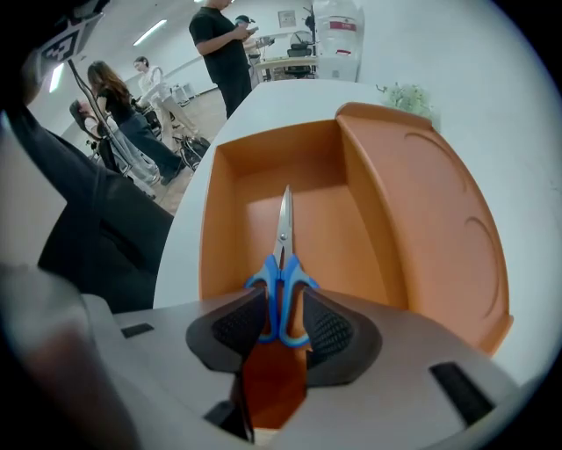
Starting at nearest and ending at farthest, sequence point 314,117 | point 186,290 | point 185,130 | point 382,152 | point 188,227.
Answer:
point 382,152
point 186,290
point 188,227
point 314,117
point 185,130

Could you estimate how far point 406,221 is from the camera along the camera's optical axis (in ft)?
0.206

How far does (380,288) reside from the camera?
9.6cm

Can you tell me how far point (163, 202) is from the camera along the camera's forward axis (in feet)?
3.826

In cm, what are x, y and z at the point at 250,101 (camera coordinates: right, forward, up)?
(-9.2, 30.2, 35.5)

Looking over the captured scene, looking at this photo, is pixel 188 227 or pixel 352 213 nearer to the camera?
pixel 352 213

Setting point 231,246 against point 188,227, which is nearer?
point 231,246

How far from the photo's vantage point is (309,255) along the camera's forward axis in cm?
12.0

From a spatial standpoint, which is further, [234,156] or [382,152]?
[234,156]

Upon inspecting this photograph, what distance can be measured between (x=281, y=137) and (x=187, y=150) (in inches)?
54.99

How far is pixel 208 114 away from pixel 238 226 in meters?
3.015

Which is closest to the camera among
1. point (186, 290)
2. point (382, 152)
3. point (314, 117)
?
point (382, 152)

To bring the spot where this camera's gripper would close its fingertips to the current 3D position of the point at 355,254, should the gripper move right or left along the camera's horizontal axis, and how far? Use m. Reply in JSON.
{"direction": "right", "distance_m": 0.075}

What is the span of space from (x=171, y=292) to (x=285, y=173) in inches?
8.01

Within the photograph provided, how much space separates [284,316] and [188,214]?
0.175 meters

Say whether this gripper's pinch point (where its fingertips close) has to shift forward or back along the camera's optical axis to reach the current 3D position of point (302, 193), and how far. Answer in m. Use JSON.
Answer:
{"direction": "forward", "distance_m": 0.037}

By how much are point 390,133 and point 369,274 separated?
134mm

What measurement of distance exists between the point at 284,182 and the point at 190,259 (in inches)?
5.72

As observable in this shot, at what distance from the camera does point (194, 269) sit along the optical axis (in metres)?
0.131

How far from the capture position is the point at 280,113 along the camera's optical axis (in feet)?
0.803

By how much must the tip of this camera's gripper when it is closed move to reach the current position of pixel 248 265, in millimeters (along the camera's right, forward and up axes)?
(-25, 18, 11)

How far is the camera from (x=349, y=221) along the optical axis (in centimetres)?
12.3

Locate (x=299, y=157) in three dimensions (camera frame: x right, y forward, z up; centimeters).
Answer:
(2.1, 15.4, 8.1)

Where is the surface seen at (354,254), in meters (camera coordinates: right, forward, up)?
(0.067, 0.112, -0.029)

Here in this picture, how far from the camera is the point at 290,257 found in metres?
0.116

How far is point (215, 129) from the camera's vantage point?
158.1cm

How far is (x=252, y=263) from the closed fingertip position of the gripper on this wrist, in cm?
3.2
